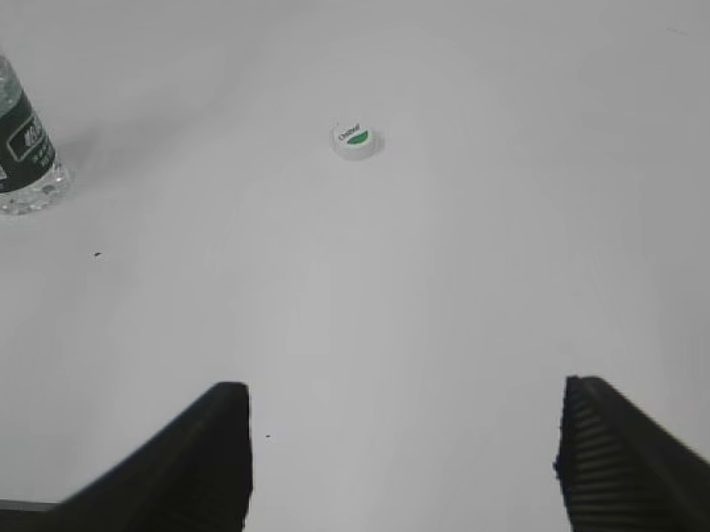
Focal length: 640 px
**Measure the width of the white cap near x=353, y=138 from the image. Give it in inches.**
1.3 inches.

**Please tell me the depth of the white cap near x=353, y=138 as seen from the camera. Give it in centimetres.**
49.6 centimetres.

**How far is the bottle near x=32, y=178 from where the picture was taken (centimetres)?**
42.7 centimetres.

